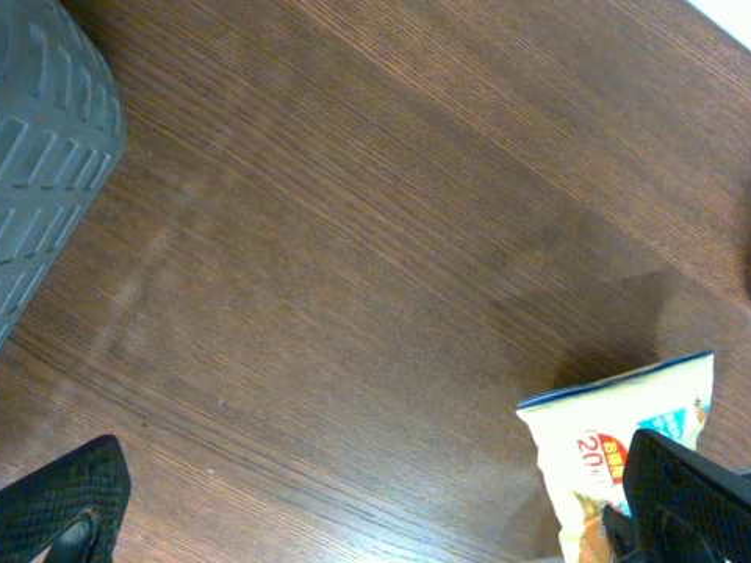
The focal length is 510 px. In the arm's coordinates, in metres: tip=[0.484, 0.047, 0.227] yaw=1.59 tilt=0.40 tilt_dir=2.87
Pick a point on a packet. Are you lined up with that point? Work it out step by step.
Packet: at (582, 419)
Going straight down, the gripper lands at: (334, 306)
Gap right in the picture ≈ 0.153 m
Gap up in the picture ≈ -0.066 m
Picture right, in the arm's axes = (cos(yaw), sin(yaw)) = (cos(1.59), sin(1.59)) = (-0.019, 1.000)
Picture up, in the arm's axes = (-sin(yaw), cos(yaw)) = (-1.000, -0.019)
Move = gap right × picture right + gap up × picture up = 0.153 × (-0.019, 1.000) + (-0.066) × (-1.000, -0.019) = (0.063, 0.154) m
Goal = tip + move = (0.484, 0.047) + (0.063, 0.154) = (0.547, 0.201) m
Distance to move = √(0.063² + 0.154²) = 0.166 m
Lined up (within 0.02 m)? 0.166 ≥ 0.02, so no
